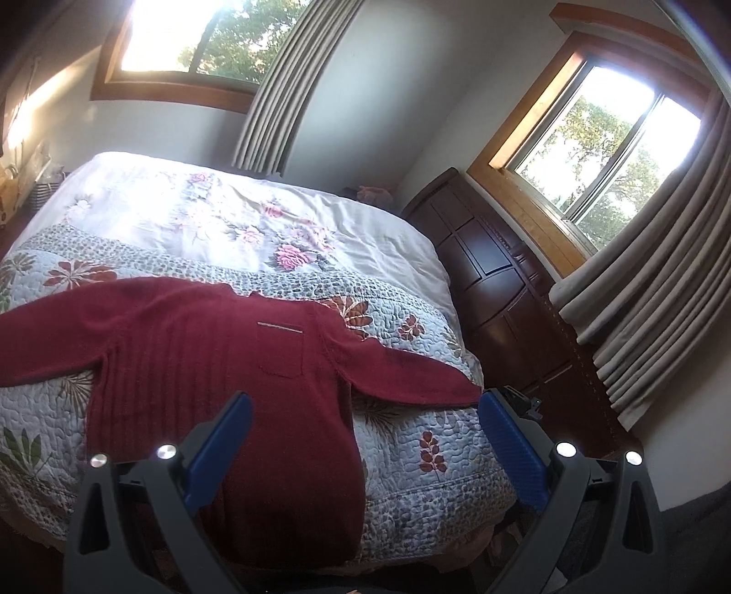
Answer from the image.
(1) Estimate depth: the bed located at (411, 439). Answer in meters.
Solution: Approx. 0.565m
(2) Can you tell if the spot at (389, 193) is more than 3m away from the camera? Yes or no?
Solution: No
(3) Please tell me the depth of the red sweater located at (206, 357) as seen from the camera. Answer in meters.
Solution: Approx. 0.379m
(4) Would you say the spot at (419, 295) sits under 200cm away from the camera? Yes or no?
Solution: Yes
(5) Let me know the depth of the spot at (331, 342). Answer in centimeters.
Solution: Approx. 54.7cm
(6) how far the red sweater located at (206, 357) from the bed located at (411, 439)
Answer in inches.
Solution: Approx. 17.5in
